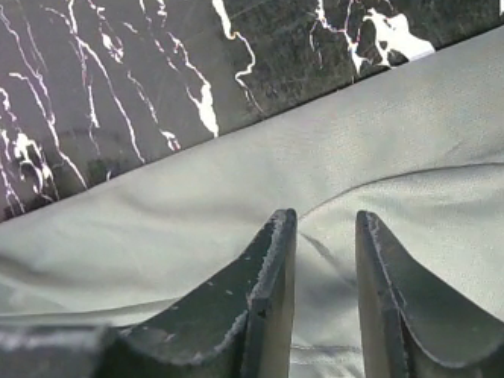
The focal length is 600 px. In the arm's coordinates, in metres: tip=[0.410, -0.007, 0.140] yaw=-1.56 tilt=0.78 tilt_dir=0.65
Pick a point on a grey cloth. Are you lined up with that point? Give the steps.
Grey cloth: pixel (492, 149)
Where the gripper would land if lowered straight down: (470, 125)
Error right in the picture ≈ 0.010 m
Error up in the picture ≈ -0.008 m
Picture right, in the arm's axes = (cos(yaw), sin(yaw)) = (cos(-1.56), sin(-1.56)) = (0.011, -1.000)
Picture up, in the arm's axes = (-sin(yaw), cos(yaw)) = (1.000, 0.011)
Move = error right · picture right + error up · picture up = 0.010 · (0.011, -1.000) + (-0.008) · (1.000, 0.011) = (-0.008, -0.010) m
New position = tip + move = (0.410, -0.007) + (-0.008, -0.010) = (0.402, -0.017) m
Length of the move = √((-0.008)² + (-0.010)²) = 0.013 m
Lined up (within 0.02 m)? 0.013 < 0.02, so yes
